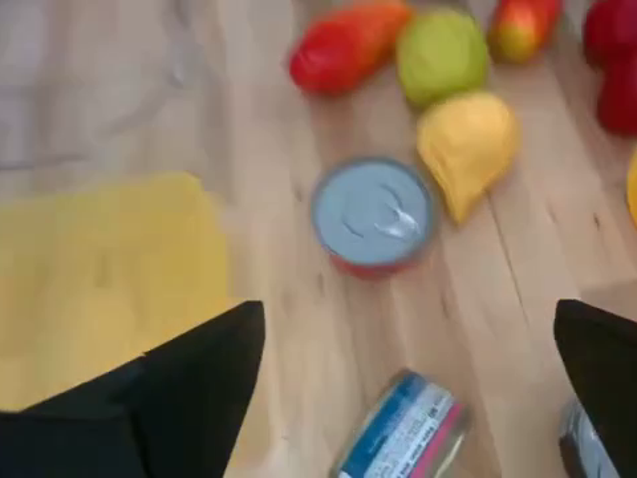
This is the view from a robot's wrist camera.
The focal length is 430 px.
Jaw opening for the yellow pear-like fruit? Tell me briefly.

The yellow pear-like fruit is roughly 68 millimeters across.

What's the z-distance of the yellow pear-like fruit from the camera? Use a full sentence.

As far as I can tell, the yellow pear-like fruit is 300 millimeters from the camera.

